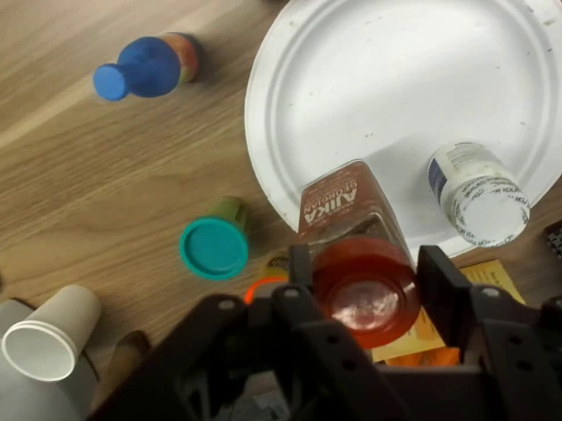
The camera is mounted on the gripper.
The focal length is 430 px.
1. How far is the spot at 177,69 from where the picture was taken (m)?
roughly 0.255 m
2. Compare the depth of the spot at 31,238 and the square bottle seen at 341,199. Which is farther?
the spot at 31,238
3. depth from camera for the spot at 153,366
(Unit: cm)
roughly 9.4 cm
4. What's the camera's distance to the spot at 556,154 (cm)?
roughly 28.5 cm
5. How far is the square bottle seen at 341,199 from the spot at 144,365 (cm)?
roughly 13.1 cm
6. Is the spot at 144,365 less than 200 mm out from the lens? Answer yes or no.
yes
